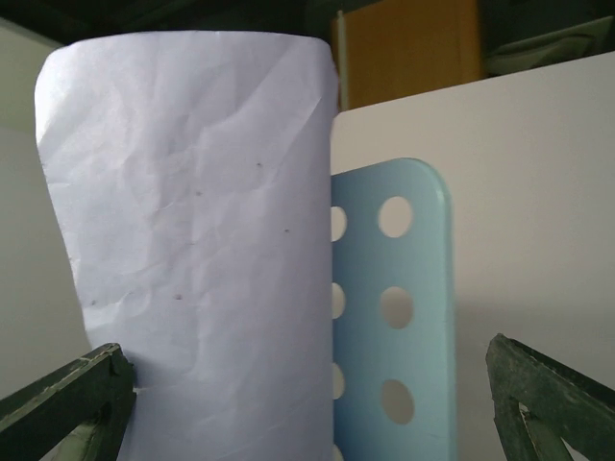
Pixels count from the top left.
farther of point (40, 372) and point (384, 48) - Point (384, 48)
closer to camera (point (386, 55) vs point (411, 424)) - Point (411, 424)
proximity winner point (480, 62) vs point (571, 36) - Point (480, 62)
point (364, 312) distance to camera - 0.6 feet
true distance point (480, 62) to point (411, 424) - 6.5 feet
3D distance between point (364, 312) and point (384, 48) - 6.7 feet
